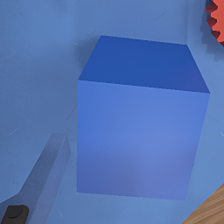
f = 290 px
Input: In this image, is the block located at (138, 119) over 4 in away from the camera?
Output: yes
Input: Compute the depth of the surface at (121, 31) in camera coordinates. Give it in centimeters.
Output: The depth is 18.4 cm.
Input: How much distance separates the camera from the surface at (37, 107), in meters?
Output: The depth is 0.219 m.
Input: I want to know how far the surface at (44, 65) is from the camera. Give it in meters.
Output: The surface at (44, 65) sits about 0.202 m away.
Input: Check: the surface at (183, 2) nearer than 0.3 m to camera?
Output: yes
